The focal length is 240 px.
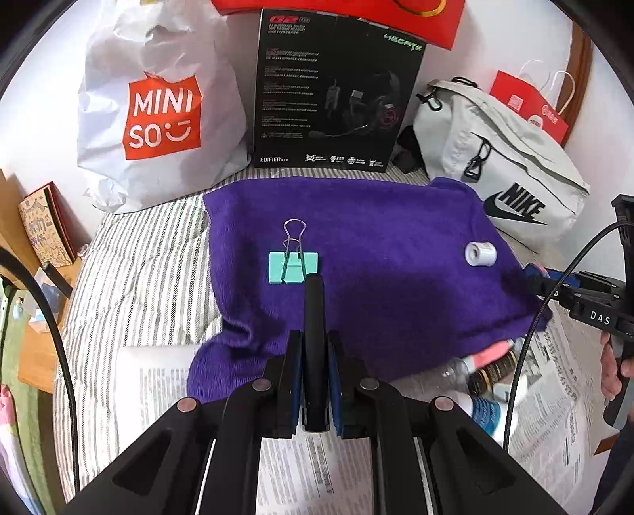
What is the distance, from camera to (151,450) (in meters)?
0.042

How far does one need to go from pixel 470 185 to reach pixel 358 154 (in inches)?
6.94

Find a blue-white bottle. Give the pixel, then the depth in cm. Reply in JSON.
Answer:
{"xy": [486, 410], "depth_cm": 12.9}

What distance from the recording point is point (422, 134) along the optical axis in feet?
1.077

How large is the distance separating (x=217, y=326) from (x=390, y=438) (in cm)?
16.7

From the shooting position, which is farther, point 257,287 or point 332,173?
point 332,173

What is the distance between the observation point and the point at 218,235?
0.649 feet

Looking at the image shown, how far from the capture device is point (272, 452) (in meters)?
0.134

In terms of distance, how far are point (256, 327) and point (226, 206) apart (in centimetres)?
12.1

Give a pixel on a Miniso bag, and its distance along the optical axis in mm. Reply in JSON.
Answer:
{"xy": [159, 111], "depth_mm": 153}

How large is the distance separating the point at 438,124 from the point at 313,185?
242 millimetres

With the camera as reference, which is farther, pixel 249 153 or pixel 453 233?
pixel 249 153

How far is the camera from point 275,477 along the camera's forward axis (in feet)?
0.402

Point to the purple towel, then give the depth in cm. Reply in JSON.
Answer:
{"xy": [377, 277], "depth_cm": 22.6}

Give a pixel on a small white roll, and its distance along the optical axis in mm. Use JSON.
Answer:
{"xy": [480, 254], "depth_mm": 238}

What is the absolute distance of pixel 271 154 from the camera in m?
0.308

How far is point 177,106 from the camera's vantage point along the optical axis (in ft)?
0.512

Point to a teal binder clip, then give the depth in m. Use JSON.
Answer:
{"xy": [293, 266], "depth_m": 0.206}

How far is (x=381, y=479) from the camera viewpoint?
41 mm

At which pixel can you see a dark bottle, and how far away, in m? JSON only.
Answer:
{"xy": [493, 370], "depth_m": 0.173}

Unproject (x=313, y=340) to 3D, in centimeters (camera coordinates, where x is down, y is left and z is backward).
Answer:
(2.9, 0.0, -10.7)

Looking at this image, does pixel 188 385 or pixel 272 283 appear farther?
pixel 272 283

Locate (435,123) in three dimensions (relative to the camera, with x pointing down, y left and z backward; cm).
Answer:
(-24.1, -19.2, -29.5)
